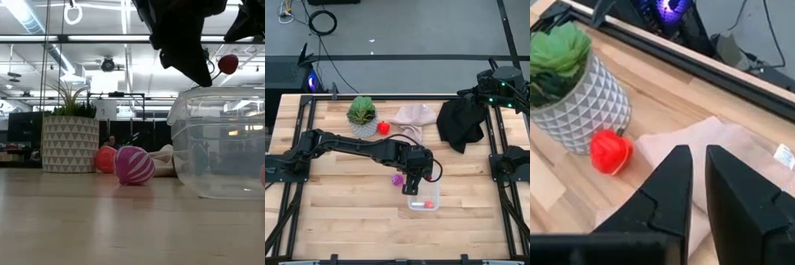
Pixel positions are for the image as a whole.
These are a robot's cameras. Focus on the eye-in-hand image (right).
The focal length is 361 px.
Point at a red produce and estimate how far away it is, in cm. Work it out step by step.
Pixel: (611, 153)
Edges: (589, 141), (628, 162)
Size in the image = sqrt((628 - 589)^2 + (162 - 141)^2) = 44 px
Actual size ≈ 6.1 cm
Depth = focal length * actual size / size in the image = 361 * 6.1 / 44 = 50.0 cm
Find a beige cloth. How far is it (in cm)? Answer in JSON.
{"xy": [759, 157], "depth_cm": 40.7}
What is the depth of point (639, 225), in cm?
6.1
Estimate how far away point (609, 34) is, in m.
0.712
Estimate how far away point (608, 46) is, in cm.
69.7
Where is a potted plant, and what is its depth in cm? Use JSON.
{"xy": [553, 77], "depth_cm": 45.4}
